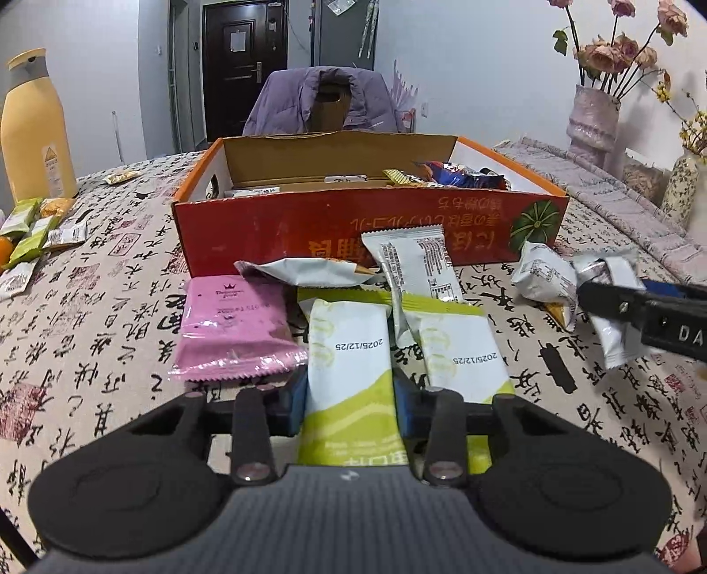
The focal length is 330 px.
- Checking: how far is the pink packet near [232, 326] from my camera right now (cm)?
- Its depth is about 16.8 cm.
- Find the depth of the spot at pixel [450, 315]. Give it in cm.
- The spot at pixel [450, 315] sits about 18.6 cm away.
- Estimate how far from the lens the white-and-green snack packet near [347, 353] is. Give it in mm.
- Looks like 151 mm.
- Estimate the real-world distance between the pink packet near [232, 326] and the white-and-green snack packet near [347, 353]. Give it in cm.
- The distance is about 6.4 cm.
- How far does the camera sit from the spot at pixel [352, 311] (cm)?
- 17.6 cm.
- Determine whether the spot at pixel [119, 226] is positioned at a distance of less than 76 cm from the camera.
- yes
